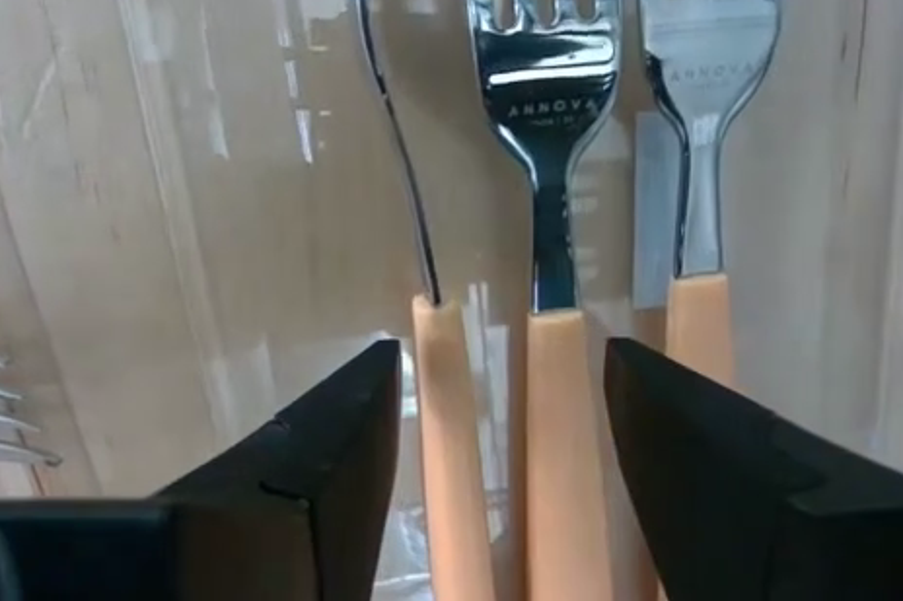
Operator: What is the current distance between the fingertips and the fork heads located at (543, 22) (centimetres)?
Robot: 5.9
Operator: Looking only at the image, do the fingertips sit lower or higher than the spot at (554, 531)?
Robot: higher
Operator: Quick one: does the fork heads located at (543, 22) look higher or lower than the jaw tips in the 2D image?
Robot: higher
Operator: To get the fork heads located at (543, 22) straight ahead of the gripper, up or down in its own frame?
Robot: up
